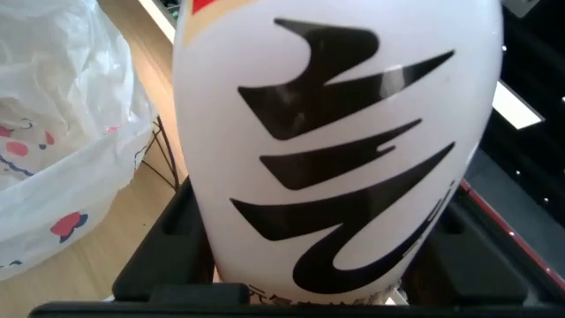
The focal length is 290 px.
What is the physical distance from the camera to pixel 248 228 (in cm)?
6.8

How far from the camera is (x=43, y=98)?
309mm

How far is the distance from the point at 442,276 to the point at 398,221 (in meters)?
0.020

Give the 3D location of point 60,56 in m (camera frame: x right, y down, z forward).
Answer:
(-0.234, -0.106, 0.302)

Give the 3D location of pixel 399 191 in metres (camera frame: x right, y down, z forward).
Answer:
(0.024, 0.007, 0.061)

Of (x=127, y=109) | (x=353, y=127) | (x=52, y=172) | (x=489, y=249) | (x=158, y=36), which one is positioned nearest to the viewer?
(x=353, y=127)

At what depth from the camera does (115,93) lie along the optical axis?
0.309 metres

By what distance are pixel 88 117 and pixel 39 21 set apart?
0.099 meters

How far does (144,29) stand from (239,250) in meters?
0.695

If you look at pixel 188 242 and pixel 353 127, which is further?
pixel 188 242

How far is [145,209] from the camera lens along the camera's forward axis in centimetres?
38.5

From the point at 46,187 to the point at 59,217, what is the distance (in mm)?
20

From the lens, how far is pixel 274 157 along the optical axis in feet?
0.187

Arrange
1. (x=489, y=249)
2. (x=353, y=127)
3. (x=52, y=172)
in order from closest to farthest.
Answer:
(x=353, y=127)
(x=489, y=249)
(x=52, y=172)

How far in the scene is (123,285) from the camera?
0.064 m

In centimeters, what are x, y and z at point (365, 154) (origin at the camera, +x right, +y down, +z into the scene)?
(1.6, -0.1, 5.6)

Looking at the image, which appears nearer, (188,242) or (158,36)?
(188,242)

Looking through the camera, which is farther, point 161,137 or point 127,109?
point 161,137

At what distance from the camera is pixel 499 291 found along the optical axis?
0.064m

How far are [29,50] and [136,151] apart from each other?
7.17 inches

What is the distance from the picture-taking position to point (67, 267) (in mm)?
247

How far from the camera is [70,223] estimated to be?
18.8 centimetres

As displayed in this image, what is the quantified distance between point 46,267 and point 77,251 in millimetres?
32
